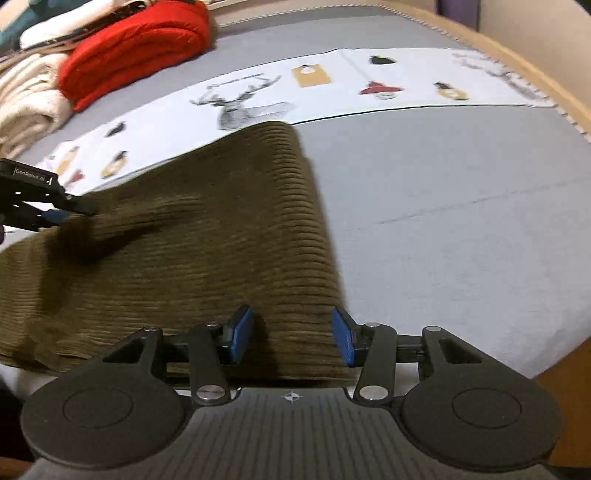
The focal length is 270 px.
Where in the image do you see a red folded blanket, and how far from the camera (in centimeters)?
(137, 48), 59.8 centimeters

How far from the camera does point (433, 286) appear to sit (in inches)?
8.72

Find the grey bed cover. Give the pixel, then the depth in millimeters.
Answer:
(443, 207), 265 millimeters

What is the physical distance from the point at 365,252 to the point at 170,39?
0.87 meters

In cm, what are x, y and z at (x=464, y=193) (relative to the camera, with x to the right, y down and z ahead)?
(19.9, -6.5, 27.1)

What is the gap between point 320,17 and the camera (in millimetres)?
856

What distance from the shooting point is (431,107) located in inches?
14.74

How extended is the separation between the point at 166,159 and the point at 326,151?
9.88 inches

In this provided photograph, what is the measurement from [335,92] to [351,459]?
19.95 inches

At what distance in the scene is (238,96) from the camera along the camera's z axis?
473 millimetres

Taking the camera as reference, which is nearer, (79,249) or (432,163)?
(79,249)

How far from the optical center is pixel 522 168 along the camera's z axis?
279mm

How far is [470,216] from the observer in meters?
0.25

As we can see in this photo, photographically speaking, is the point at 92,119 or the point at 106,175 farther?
the point at 92,119

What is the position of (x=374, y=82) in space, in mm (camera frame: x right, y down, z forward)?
(156, -318, 438)

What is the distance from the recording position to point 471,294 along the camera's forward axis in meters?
0.21

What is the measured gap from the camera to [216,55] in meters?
0.69

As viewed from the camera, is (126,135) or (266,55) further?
(266,55)

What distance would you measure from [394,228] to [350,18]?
108.9 centimetres
